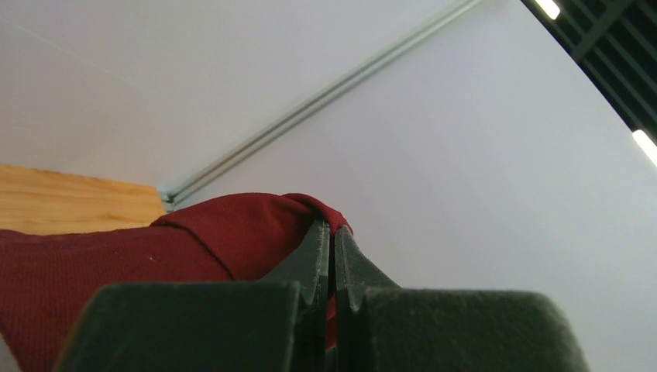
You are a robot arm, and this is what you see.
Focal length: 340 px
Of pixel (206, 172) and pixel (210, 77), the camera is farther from pixel (206, 172).
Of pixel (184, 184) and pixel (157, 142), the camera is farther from pixel (184, 184).
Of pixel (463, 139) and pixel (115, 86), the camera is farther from pixel (463, 139).
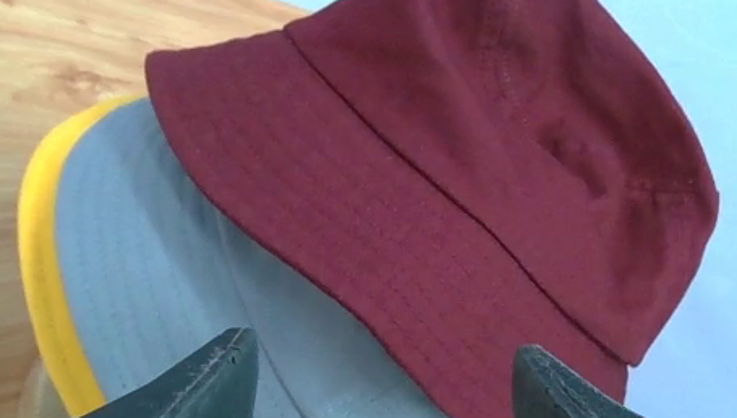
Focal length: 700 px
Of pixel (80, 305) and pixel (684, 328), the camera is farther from pixel (684, 328).
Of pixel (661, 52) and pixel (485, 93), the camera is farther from pixel (661, 52).
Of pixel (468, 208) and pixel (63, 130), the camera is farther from pixel (63, 130).
